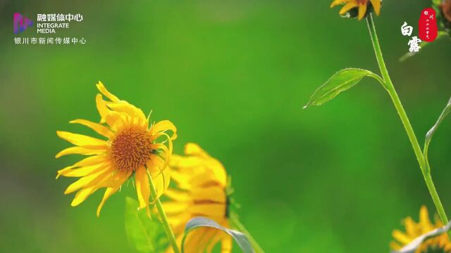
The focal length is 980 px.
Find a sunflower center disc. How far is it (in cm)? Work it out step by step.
Location: (131, 149)
Endpoints: (118, 169), (143, 130)
Size in pixels = sqrt((143 - 118)**2 + (169 - 130)**2) = 46 px
Physical size ~ 3.4 cm
Distance = focal length * physical size / size in pixels = 980 * 3.4 / 46 = 72.4 cm
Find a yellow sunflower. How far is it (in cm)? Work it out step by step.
Location: (118, 152)
Endpoints: (56, 177), (175, 126)
Size in pixels = sqrt((175 - 56)**2 + (177 - 126)**2) = 129 px
Physical size ~ 9.3 cm
Distance = focal length * physical size / size in pixels = 980 * 9.3 / 129 = 70.7 cm
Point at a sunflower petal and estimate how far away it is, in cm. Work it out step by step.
Location: (81, 139)
Endpoints: (56, 133), (106, 145)
Size in pixels = sqrt((106 - 56)**2 + (145 - 133)**2) = 51 px
Physical size ~ 3.6 cm
Distance = focal length * physical size / size in pixels = 980 * 3.6 / 51 = 69.2 cm
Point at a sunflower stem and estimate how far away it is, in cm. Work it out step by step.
Location: (406, 122)
Endpoints: (366, 17), (445, 223)
Size in pixels = sqrt((445 - 366)**2 + (223 - 17)**2) = 221 px
Physical size ~ 15.7 cm
Distance = focal length * physical size / size in pixels = 980 * 15.7 / 221 = 69.6 cm
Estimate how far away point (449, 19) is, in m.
0.694
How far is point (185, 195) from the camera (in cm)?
78.0
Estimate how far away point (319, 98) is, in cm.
71.3
